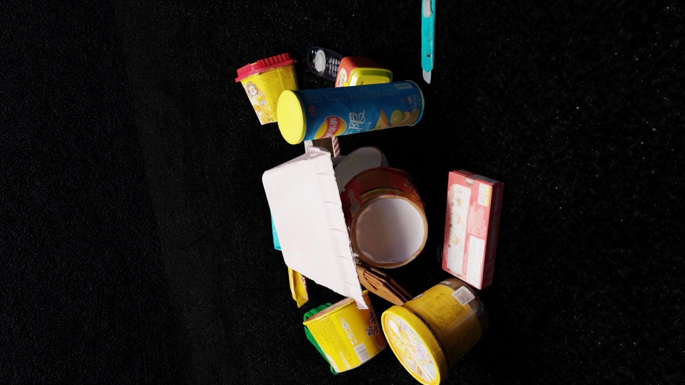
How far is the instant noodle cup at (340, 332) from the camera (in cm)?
92.2
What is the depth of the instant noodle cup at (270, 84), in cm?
102.6
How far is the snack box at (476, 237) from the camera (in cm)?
67.6
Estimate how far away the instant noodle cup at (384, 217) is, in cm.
71.8
